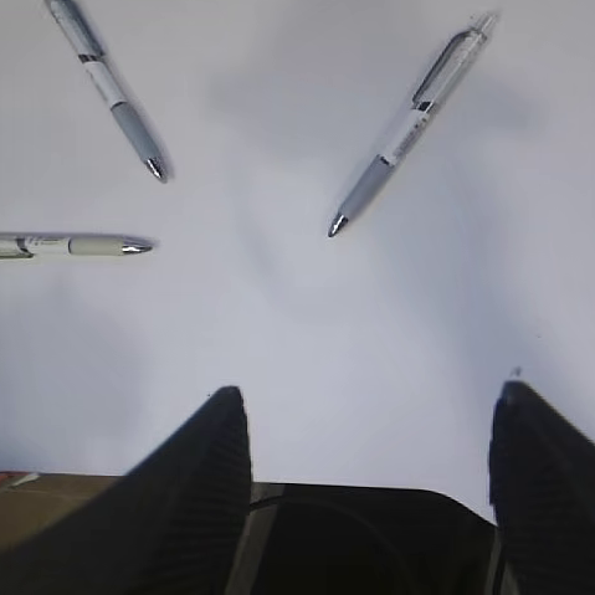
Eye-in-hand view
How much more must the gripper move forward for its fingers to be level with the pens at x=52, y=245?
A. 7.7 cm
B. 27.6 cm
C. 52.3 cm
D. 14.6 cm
B
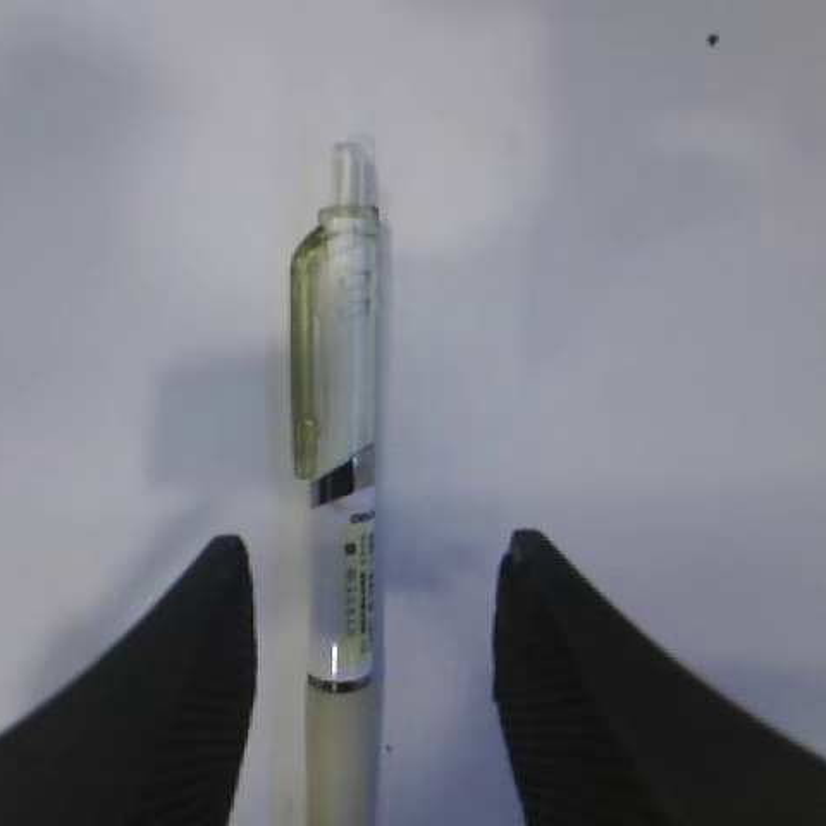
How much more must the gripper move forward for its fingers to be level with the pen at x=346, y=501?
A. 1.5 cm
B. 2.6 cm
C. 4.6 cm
B
